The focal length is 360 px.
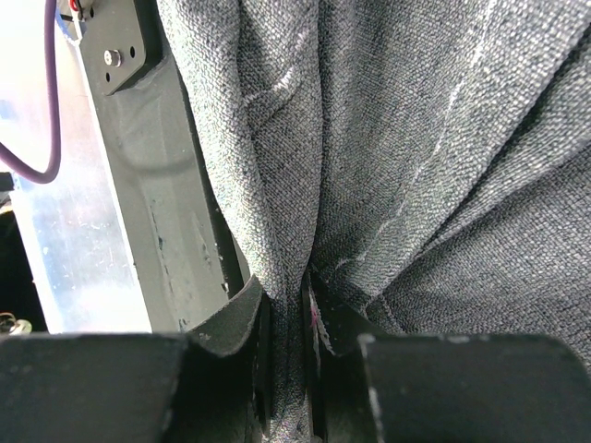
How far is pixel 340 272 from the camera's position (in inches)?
5.00

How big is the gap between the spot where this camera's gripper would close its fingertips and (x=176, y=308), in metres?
0.132

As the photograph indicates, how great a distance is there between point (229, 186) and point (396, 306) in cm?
6.6

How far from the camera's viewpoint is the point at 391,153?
0.367 ft

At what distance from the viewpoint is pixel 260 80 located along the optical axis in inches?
3.87

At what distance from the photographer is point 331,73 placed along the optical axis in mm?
107

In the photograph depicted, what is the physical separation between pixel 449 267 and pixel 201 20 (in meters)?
0.098

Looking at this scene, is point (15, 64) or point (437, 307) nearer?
point (437, 307)

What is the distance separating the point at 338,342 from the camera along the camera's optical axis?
7.1cm

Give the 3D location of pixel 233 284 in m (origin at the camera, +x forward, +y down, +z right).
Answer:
(0.205, 0.035, -0.034)

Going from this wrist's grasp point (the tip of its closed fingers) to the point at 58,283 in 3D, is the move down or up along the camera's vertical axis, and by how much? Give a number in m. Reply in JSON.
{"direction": "down", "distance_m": 0.061}

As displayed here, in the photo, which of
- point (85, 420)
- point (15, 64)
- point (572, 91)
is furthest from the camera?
point (15, 64)

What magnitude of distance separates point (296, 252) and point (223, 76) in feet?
0.178

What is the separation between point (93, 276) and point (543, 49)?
39.6 cm

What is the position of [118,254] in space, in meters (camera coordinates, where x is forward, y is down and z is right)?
(0.300, 0.027, -0.146)

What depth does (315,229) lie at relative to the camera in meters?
0.125

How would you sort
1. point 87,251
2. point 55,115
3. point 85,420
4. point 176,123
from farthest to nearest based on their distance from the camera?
point 87,251, point 55,115, point 176,123, point 85,420

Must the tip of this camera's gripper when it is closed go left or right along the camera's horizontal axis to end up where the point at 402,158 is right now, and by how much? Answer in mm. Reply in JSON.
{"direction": "right", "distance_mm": 35}

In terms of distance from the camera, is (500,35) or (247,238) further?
(247,238)

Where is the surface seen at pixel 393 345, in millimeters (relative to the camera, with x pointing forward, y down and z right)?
(33, 11, 9)

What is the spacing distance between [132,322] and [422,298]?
27.7 cm

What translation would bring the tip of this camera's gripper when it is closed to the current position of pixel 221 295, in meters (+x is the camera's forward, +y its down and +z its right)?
(0.062, 0.022, -0.040)

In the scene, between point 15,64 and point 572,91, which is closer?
point 572,91

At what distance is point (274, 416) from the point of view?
11.3cm

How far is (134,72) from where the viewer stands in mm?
204

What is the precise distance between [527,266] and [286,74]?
81 mm

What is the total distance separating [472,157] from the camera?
88mm
